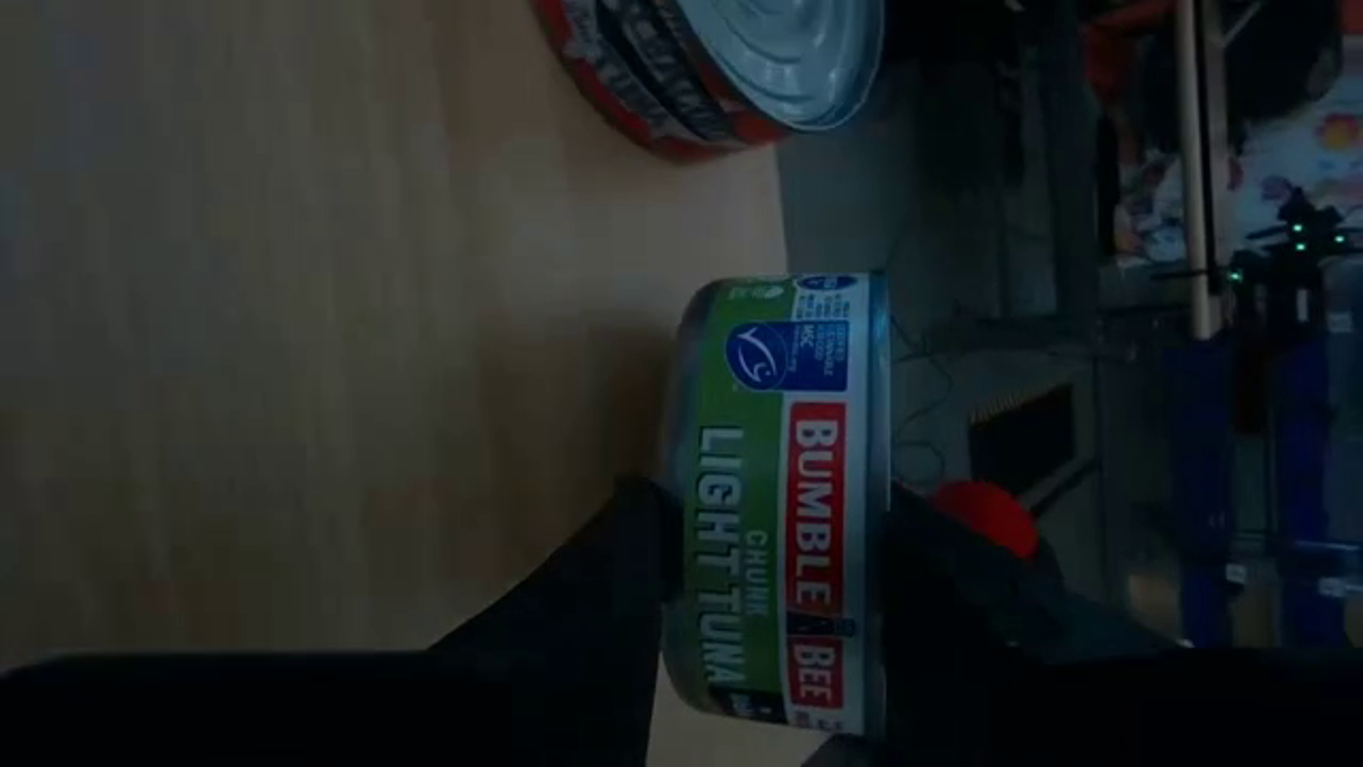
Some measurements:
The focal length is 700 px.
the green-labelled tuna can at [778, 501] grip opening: 2.7 centimeters
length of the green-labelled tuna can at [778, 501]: 6.6 centimeters
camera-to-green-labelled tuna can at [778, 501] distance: 9.2 centimeters
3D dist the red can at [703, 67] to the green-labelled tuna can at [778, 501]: 8.3 centimeters
